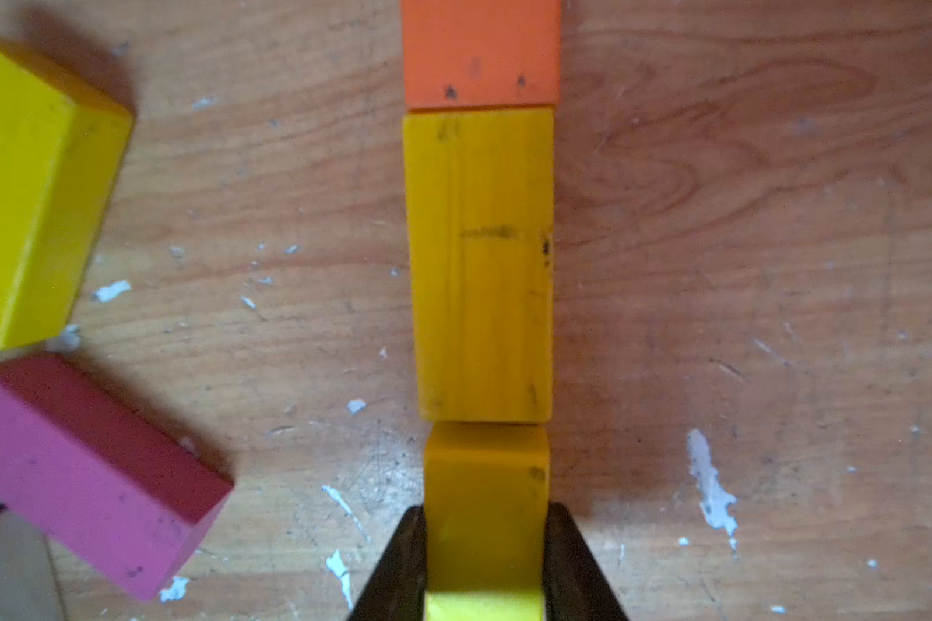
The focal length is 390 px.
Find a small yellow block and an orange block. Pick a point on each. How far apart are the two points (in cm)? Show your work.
Small yellow block: pixel (485, 461), depth ~ 8.2 cm
Orange block: pixel (482, 12), depth ~ 6.9 cm
Offset across the image ~ 7.9 cm
Depth offset = 8.2 - 6.9 = 1.3 cm
Total distance = sqrt(offset across the image**2 + depth offset**2) = sqrt(7.9**2 + 1.3**2) = 8.0 cm
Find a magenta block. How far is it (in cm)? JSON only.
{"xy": [51, 447], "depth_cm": 9.5}
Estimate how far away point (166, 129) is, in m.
0.094
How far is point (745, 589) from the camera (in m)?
0.104
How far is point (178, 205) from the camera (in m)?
0.097
